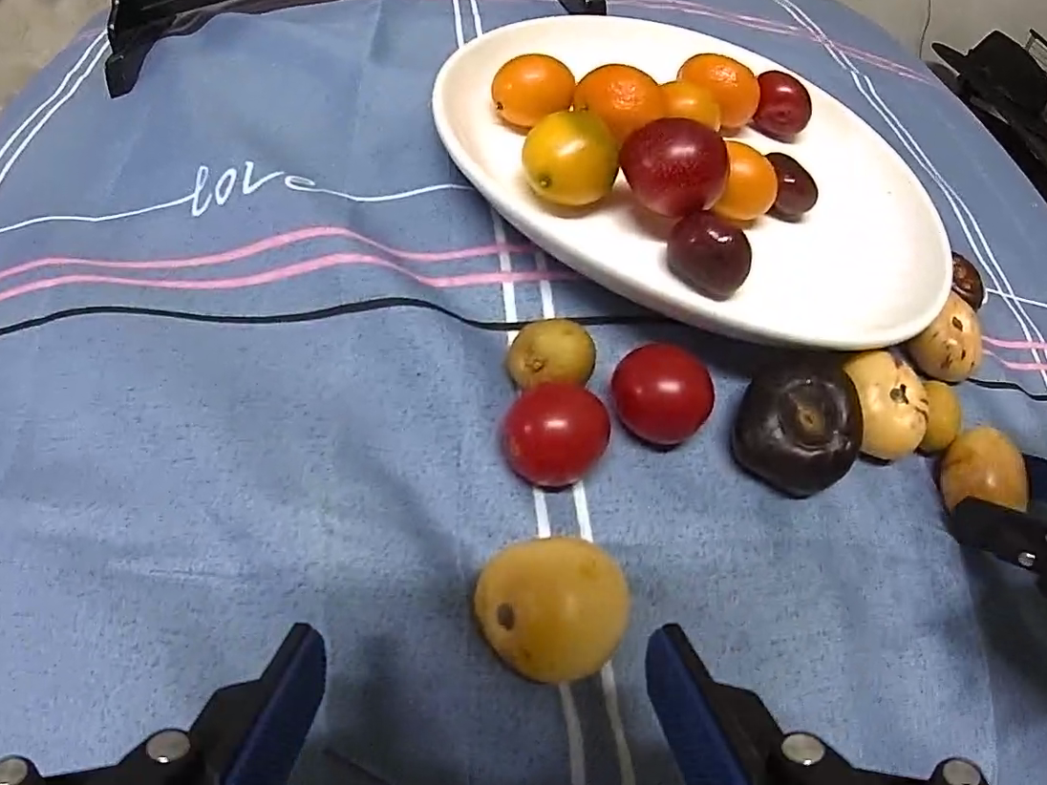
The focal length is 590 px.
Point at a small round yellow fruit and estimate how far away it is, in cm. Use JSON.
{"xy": [551, 609], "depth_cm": 13.1}
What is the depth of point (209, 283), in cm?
20.1
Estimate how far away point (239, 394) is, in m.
0.182
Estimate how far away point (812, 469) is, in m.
0.166
